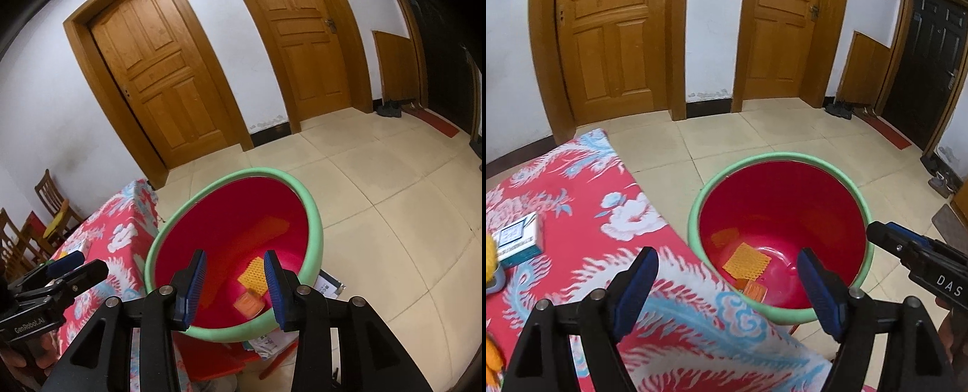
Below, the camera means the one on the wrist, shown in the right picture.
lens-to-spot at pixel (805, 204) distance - 369 mm
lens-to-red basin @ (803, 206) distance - 375 mm
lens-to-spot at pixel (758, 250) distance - 469 mm
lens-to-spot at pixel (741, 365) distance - 124 mm
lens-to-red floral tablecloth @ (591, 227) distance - 197 mm
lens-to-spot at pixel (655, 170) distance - 1091 mm
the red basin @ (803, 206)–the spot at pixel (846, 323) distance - 331 mm
